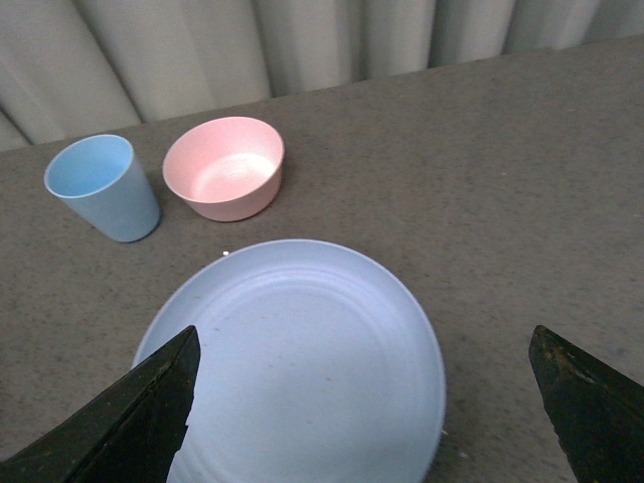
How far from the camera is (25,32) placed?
0.387m

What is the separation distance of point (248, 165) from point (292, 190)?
0.062m

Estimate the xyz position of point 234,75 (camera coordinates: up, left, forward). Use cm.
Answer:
(20.5, 10.5, 48.0)

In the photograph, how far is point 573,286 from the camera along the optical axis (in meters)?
0.331

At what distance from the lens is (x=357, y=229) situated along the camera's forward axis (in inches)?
15.04

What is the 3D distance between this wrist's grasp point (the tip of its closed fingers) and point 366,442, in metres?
0.201

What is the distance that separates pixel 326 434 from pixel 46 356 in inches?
9.75

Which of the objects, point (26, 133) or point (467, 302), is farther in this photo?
point (26, 133)

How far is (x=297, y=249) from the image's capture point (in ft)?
1.123

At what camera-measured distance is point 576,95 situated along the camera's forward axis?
0.469m

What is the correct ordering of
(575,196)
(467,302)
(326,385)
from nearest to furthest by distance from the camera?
(326,385), (467,302), (575,196)

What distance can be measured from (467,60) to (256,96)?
11.41 inches

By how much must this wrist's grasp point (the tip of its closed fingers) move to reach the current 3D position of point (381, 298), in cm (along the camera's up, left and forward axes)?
(-1.9, -3.9, 21.9)

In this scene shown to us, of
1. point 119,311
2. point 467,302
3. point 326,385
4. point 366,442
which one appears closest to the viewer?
point 366,442

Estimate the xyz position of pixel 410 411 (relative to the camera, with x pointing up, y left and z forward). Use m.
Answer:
(-0.113, -0.060, 0.274)

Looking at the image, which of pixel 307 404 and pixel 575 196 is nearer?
pixel 307 404

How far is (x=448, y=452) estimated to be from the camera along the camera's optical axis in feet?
0.883

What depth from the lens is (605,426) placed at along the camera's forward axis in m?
0.076

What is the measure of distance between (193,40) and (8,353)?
354mm

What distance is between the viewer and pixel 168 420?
0.275ft

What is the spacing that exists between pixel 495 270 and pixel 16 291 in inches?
17.43

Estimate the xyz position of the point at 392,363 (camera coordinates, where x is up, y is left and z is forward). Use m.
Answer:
(-0.087, -0.052, 0.296)

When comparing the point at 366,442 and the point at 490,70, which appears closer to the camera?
the point at 366,442

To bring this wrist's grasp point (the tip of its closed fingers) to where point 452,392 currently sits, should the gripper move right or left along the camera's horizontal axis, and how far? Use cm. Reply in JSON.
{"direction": "right", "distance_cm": 8.7}

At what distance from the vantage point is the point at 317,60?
497mm

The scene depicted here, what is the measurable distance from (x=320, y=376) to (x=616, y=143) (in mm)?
393

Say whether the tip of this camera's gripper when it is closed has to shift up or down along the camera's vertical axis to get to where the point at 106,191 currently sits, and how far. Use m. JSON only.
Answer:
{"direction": "up", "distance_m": 0.068}
